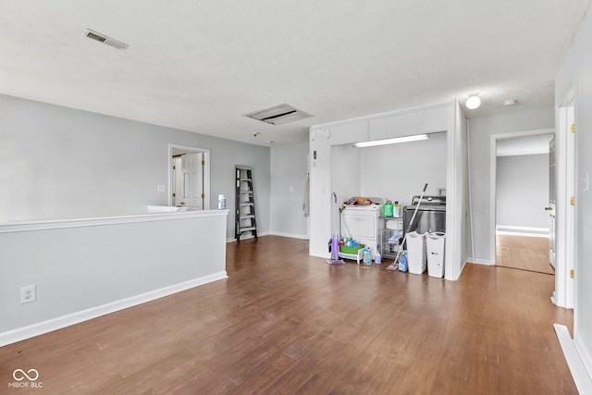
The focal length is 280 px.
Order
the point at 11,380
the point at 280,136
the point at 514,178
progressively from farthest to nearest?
the point at 514,178, the point at 280,136, the point at 11,380

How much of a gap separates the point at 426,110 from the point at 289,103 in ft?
6.44

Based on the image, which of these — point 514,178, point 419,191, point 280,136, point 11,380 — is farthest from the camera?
point 514,178

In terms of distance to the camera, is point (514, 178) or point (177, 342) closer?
point (177, 342)

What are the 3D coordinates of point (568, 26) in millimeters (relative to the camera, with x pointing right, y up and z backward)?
(2038, 1280, -2059)

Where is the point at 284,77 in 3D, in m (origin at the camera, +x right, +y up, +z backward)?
(-0.13, 1.31, -3.00)

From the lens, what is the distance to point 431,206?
466cm

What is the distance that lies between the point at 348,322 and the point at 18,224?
292cm

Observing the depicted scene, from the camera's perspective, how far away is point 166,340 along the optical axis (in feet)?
7.38

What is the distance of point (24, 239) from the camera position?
7.52 ft

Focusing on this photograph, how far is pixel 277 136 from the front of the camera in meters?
6.18

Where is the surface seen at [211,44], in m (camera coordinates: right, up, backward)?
(-0.72, 1.29, -2.33)

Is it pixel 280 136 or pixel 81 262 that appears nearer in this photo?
pixel 81 262

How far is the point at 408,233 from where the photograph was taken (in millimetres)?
4277

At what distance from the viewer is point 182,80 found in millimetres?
3107

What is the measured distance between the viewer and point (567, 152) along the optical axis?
281cm

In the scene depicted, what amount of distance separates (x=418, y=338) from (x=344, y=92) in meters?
2.78

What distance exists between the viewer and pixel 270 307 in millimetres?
2879

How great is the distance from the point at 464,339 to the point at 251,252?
3970 mm

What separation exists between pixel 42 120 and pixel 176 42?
119 inches

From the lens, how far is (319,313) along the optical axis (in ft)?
9.02

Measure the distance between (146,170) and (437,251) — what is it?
502 cm
